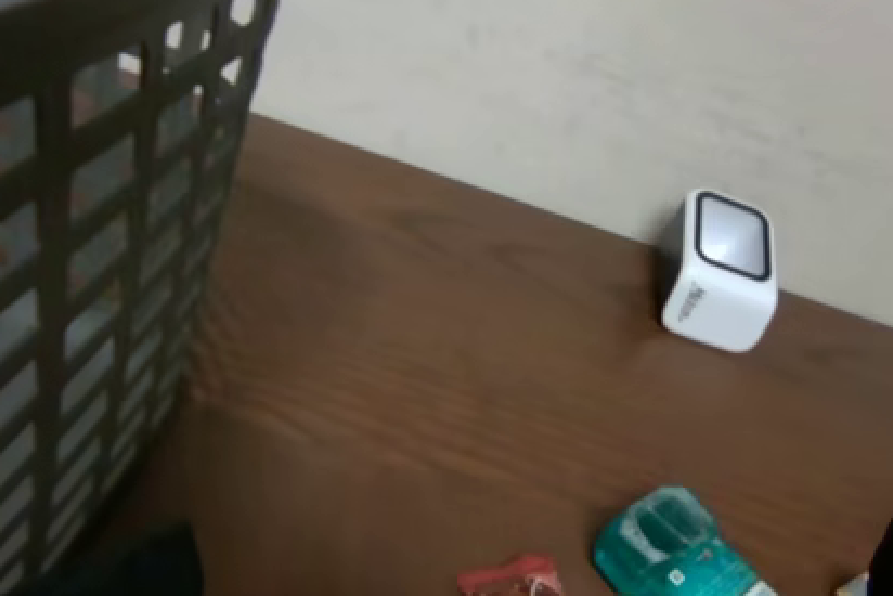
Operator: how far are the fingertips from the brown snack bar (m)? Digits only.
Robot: 0.263
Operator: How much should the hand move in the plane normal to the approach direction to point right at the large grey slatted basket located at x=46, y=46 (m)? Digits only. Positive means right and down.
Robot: -0.083, -0.060
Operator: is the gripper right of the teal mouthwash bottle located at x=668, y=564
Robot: No.
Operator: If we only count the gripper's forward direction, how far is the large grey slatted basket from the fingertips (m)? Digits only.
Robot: 0.057
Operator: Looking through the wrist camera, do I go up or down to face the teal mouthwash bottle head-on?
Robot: down
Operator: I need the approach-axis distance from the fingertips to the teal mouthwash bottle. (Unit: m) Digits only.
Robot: 0.197
